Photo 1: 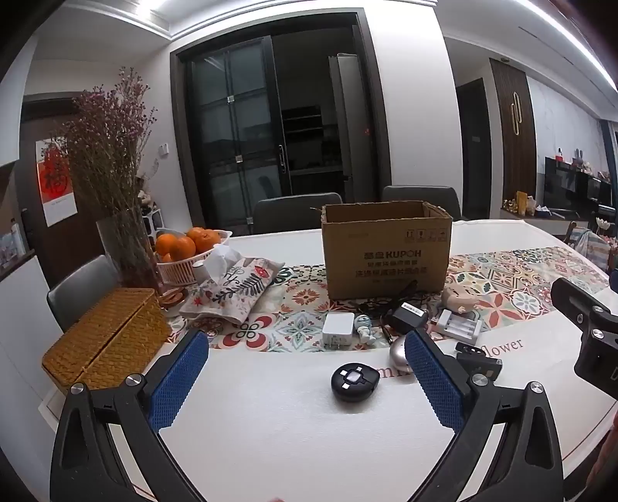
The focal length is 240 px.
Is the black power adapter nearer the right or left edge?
right
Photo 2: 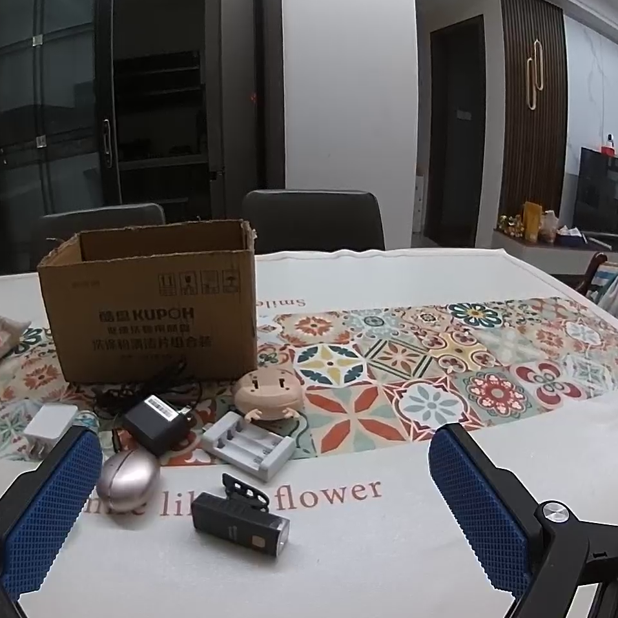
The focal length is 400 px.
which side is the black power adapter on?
left
